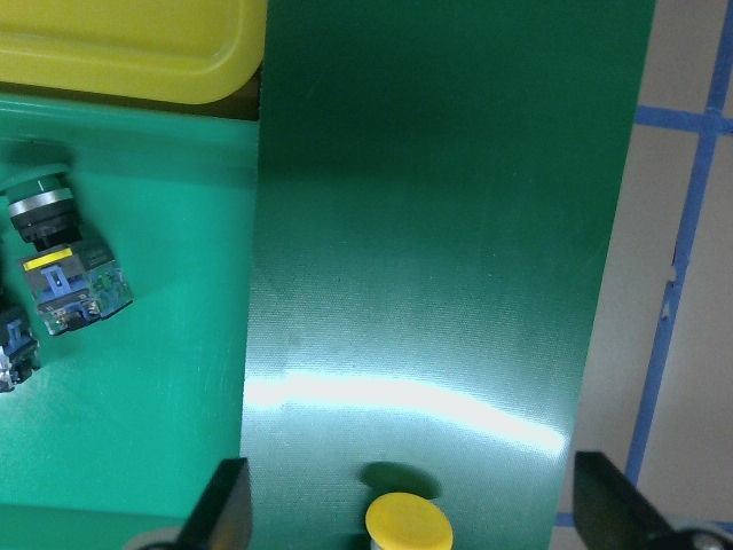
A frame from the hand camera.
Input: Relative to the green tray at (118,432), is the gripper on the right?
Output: yes
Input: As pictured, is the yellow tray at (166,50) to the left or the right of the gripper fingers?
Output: left
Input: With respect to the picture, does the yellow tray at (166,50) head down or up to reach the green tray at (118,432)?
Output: down
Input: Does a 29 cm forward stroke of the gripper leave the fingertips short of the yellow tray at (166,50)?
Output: no
